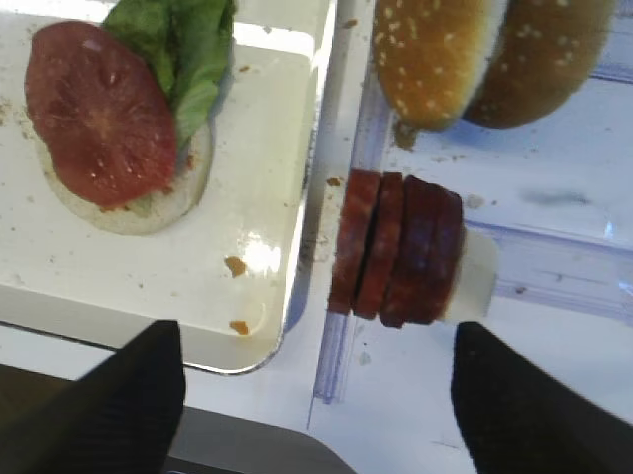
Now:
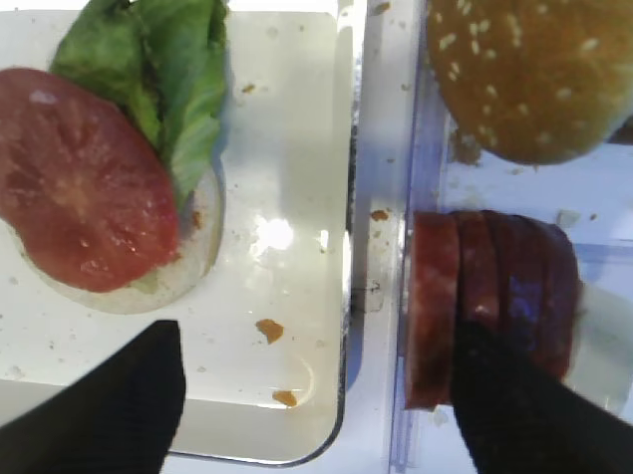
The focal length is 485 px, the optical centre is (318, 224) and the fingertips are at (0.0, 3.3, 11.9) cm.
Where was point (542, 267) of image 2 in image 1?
[436, 210]
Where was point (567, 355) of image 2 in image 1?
[450, 280]
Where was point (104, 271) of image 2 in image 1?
[111, 188]
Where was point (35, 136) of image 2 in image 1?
[79, 74]
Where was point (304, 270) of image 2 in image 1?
[269, 219]
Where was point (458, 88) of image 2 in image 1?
[384, 71]
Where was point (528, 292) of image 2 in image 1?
[423, 225]
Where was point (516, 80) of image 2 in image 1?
[414, 62]
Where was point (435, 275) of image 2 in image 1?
[357, 201]
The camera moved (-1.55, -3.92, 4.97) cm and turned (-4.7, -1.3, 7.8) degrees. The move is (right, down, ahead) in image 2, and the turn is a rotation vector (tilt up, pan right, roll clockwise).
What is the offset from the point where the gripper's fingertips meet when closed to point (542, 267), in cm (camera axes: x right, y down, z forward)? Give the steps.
In image 1: (436, 210)
Lens distortion: small
Corrected for the turn = (436, 210) rotated by (4.7, 1.3, -7.8) degrees = (443, 153)
Disparity in y = 153 - 267 = -114 px
Pixels from centre = 153 - 224 = -71 px
Depth = (focal length * move down - pixels from centre * move ahead) / disparity = (485 * (-3.92) - (-71) * 4.97) / (-114) = (-1901.2 - (-352.87)) / (-114) = -1548.33 / (-114) = 13.6 cm
Right of the camera = (x - centre x) * depth / focal length = (542 - 318) * 13.6 / 485 = 6.3 cm
Down from the camera = (y - centre y) * depth / focal length = (267 - 224) * 13.6 / 485 = 1.2 cm
From the fingertips = (right, down, depth) - fingertips = (6.3, 1.2, 13.6) - (0.0, 3.3, 11.9) = (6.3, -2.1, 1.7) cm
Would closing now pinch that exact spot? no
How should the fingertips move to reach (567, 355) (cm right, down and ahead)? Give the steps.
In image 1: (450, 280)
Lens distortion: small
Corrected for the turn = (450, 280) rotated by (4.7, 1.3, -7.8) degrees = (465, 221)
Disparity in y = 221 - 355 = -134 px
Pixels from centre = 221 - 224 = -3 px
Depth = (focal length * move down - pixels from centre * move ahead) / disparity = (485 * (-3.92) - (-3) * 4.97) / (-134) = (-1901.2 - (-14.91)) / (-134) = -1886.29 / (-134) = 14.1 cm
Right of the camera = (x - centre x) * depth / focal length = (567 - 318) * 14.1 / 485 = 7.2 cm
Down from the camera = (y - centre y) * depth / focal length = (355 - 224) * 14.1 / 485 = 3.8 cm
From the fingertips = (right, down, depth) - fingertips = (7.2, 3.8, 14.1) - (0.0, 3.3, 11.9) = (7.2, 0.5, 2.2) cm
Would closing now pinch that exact spot? no
